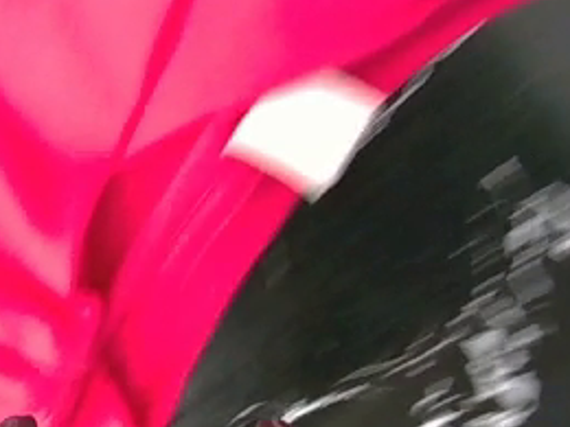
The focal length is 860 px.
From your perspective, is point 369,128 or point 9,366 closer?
point 9,366

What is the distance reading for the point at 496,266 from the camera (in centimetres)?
25.8

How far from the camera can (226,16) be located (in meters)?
0.23

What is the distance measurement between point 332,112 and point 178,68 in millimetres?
43

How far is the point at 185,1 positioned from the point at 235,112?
0.103ft

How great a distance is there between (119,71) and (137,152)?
0.02 metres

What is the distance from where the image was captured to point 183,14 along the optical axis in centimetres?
22.9

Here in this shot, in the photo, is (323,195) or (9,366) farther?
(323,195)

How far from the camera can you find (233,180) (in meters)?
0.24

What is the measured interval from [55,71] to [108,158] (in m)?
0.03

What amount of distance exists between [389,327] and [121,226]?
0.08m

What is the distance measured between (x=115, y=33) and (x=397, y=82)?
3.06 inches

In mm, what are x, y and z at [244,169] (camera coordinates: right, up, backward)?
(-12, 12, -241)

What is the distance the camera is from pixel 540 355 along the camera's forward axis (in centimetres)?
26.3

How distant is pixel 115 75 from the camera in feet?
0.73

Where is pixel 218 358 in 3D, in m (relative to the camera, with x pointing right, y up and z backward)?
(-0.020, -0.043, -0.256)

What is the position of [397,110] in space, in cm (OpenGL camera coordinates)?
(3.0, 2.8, -25.0)

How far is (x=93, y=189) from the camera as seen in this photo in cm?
23.2

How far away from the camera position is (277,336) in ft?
0.84

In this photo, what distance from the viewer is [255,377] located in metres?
0.26
